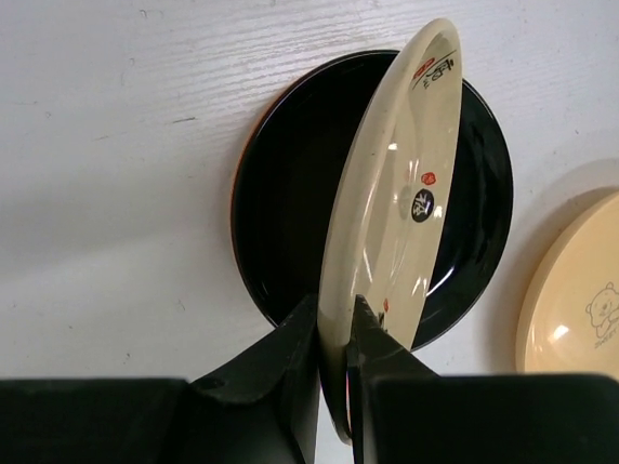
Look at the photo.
Operator: Scanning the photo from its left edge to its right, does the centre come before or after the tan plate at (607, 309)?
Robot: before
Operator: Swinging the camera to the left, is the tan plate at (607, 309) lost from view later or earlier than the middle of the current shot?
Robot: earlier
